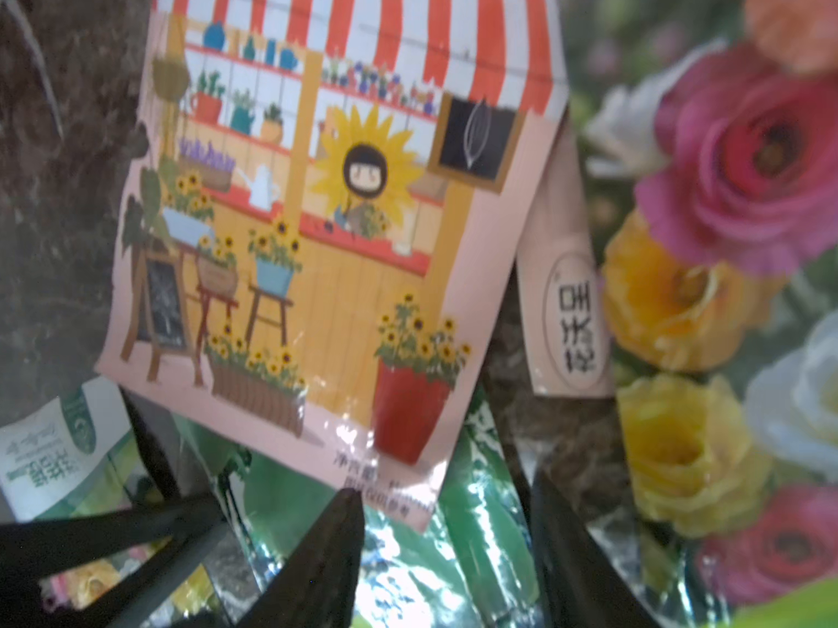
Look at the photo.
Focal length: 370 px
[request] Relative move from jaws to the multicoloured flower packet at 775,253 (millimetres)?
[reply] 56 right, 66 up, 3 back
